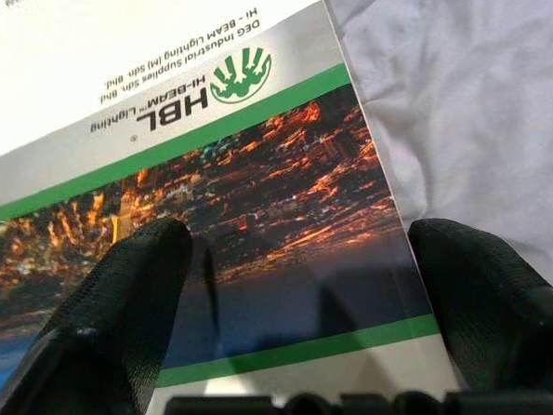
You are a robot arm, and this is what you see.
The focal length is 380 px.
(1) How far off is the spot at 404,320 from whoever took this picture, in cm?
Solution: 9.0 centimeters.
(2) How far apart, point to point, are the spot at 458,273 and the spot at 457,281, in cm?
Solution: 0.2 centimeters.
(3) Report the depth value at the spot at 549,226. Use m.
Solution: 0.099 meters.
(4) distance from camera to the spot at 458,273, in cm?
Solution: 7.7 centimeters.
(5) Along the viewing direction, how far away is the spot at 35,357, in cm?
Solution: 5.4 centimeters.
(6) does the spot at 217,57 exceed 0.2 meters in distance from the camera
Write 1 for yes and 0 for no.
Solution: 0
